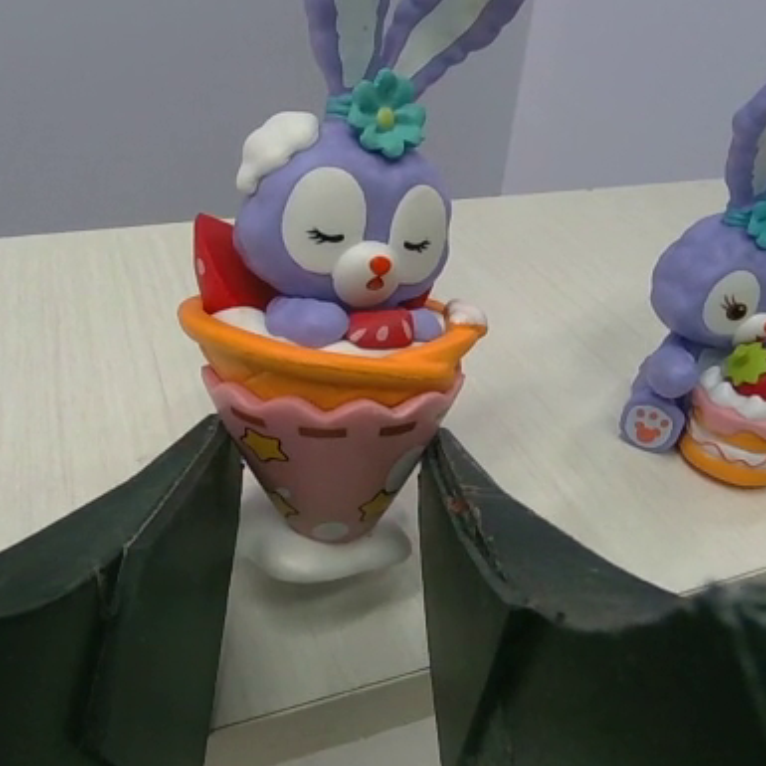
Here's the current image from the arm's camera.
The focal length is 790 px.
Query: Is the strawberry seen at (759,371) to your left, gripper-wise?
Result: No.
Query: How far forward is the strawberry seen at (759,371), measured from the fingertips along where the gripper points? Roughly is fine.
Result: 24 mm.
